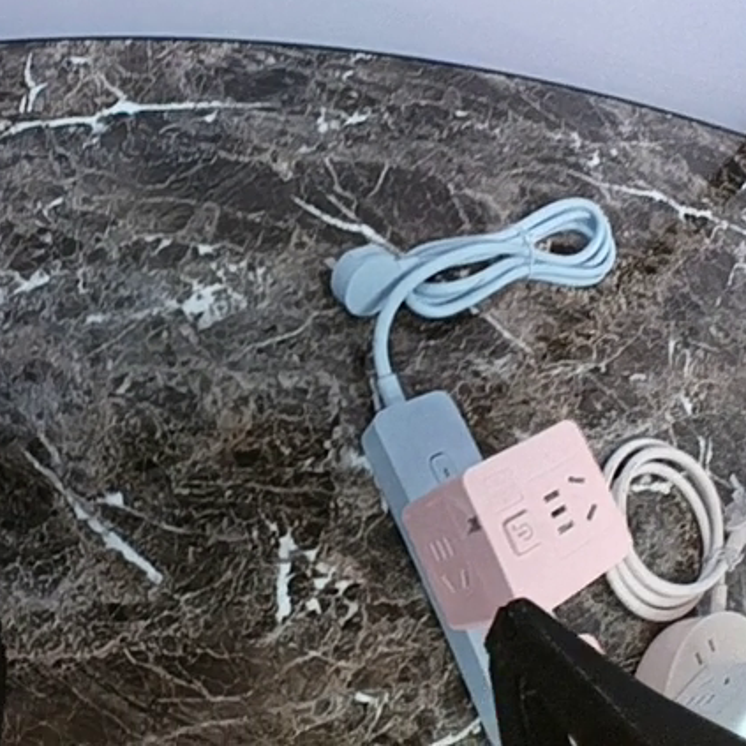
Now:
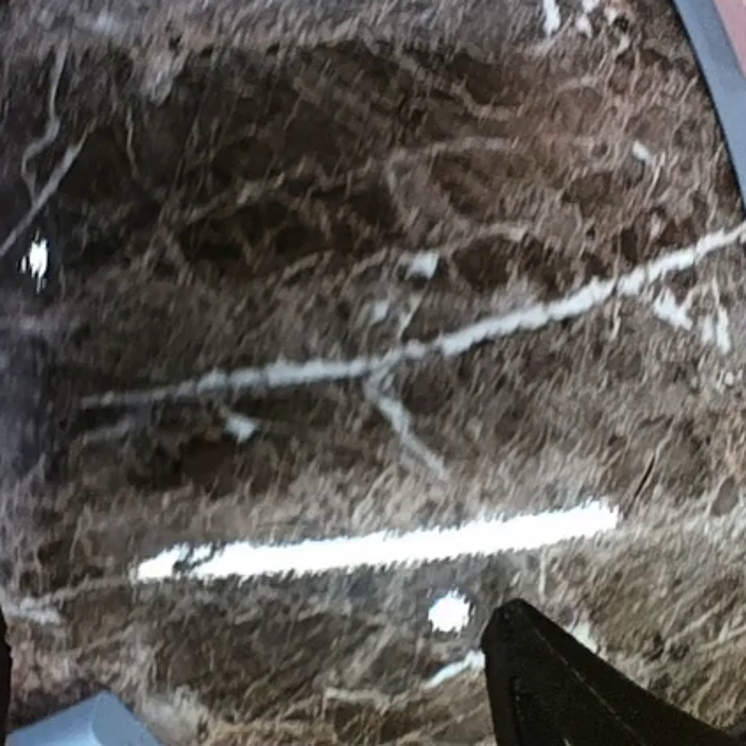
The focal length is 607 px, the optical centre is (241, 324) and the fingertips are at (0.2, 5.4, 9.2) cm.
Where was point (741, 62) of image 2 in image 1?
[447, 618]
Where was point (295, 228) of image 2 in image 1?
out of view
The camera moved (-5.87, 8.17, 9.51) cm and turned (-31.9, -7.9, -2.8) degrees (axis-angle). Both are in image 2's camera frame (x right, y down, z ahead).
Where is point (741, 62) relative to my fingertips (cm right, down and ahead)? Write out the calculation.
Match in image 1: (447, 618)
Lens distortion: too large to triangulate
Depth by eye ≈ 14.3 cm
Right of the camera ≈ 17.0 cm
Down from the camera ≈ -8.9 cm
Offset = (right, down, depth) - fingertips = (17.0, -8.9, 14.3) - (0.2, 5.4, 9.2) = (16.8, -14.3, 5.1) cm
Between the fingers? no
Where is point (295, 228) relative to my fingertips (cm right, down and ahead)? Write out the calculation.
Match in image 1: out of view, so can't triangulate
Depth by eye ≈ 17.1 cm
Right of the camera = (x - centre x) × depth / focal length = (295 - 241) × 17.1 / 607 = 1.5 cm
Down from the camera = (y - centre y) × depth / focal length = (228 - 324) × 17.1 / 607 = -2.7 cm
Offset = (right, down, depth) - fingertips = (1.5, -2.7, 17.1) - (0.2, 5.4, 9.2) = (1.3, -8.1, 7.9) cm
Between the fingers? no
